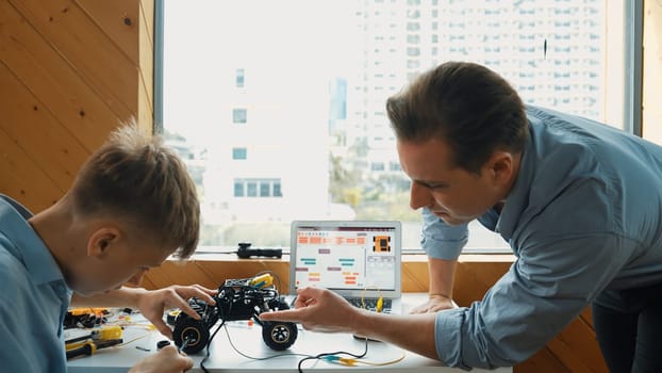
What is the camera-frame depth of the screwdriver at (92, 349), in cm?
139.6
